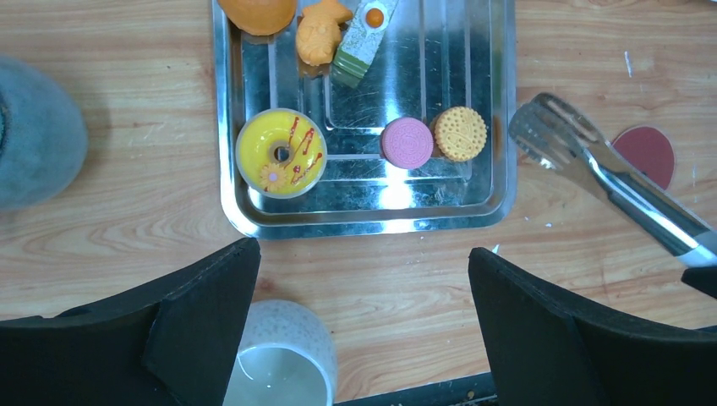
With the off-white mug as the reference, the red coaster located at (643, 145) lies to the right in the picture.
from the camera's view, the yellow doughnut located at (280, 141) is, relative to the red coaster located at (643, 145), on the left.
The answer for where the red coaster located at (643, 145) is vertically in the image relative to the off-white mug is up.
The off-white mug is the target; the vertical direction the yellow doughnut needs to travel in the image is down.
